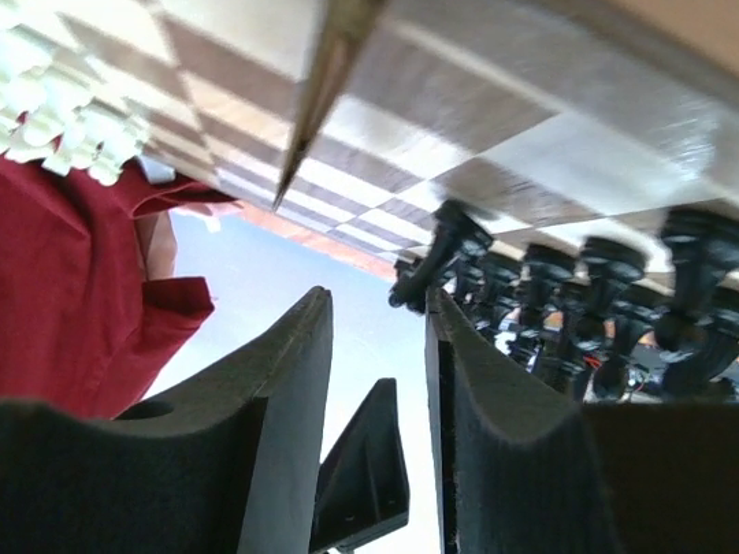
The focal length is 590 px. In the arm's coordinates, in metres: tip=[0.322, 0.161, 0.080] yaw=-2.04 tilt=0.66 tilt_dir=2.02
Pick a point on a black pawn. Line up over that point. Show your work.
Black pawn: pixel (708, 240)
Where the gripper would land: (428, 194)
Offset right in the picture ≈ 0.048 m
Offset up in the picture ≈ 0.056 m, after correcting for the viewing angle (in raw pixels, the point is below the landing spot)
Picture right, in the arm's axes = (cos(yaw), sin(yaw)) = (cos(-2.04), sin(-2.04)) = (-0.452, -0.892)
Picture up, in the arm's axes = (-sin(yaw), cos(yaw)) = (0.892, -0.452)
Move = offset right × picture right + offset up × picture up = 0.048 × (-0.452, -0.892) + 0.056 × (0.892, -0.452) = (0.028, -0.068) m
Target = tip + move = (0.322, 0.161) + (0.028, -0.068) = (0.350, 0.093) m
Distance to move = √(0.028² + (-0.068)²) = 0.074 m
Lined up already (within 0.02 m)? 0.074 ≥ 0.02, so no
